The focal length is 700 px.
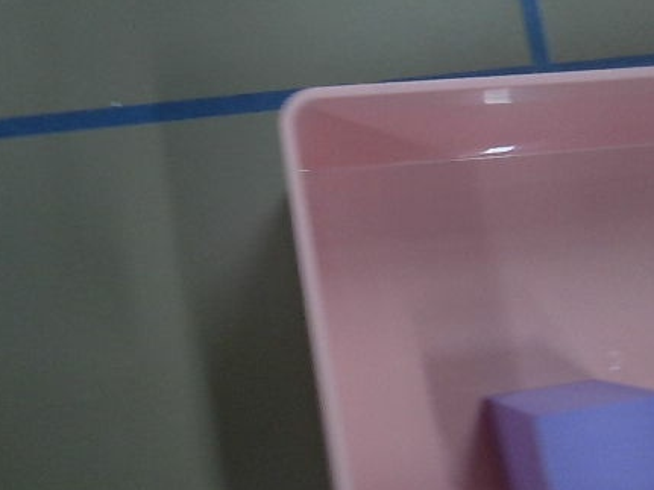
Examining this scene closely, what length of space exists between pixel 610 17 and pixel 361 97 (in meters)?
0.194

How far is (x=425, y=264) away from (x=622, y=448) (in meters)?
0.123

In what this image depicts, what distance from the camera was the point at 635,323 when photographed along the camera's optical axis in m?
0.373

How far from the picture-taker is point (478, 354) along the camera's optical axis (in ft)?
1.198

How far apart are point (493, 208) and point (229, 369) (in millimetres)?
160

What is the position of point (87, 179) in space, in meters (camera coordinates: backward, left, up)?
(-0.367, 0.127, 0.035)

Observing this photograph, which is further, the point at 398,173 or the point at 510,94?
the point at 398,173

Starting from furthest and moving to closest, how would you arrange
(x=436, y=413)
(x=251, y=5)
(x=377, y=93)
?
(x=251, y=5) > (x=436, y=413) > (x=377, y=93)

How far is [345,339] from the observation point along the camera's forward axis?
357 millimetres

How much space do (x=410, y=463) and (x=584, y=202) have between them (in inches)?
6.39

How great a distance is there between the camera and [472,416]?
36.1 centimetres

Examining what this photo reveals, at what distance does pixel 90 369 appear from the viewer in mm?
358

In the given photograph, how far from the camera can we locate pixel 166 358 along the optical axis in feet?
1.189

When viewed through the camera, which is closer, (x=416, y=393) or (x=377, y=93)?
(x=377, y=93)

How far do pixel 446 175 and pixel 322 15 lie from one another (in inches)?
4.33

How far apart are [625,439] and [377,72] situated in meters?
0.217

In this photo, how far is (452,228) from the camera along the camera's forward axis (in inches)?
14.58

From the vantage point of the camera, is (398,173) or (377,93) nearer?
(377,93)

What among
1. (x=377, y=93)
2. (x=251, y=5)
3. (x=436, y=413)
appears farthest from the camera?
(x=251, y=5)

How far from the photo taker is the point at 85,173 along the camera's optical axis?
36.7 cm

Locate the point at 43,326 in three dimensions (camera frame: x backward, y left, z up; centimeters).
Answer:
(-35.9, 14.8, -4.3)

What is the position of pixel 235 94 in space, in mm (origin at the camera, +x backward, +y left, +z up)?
(-376, 49, 81)

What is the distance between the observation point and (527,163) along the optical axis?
0.376 m
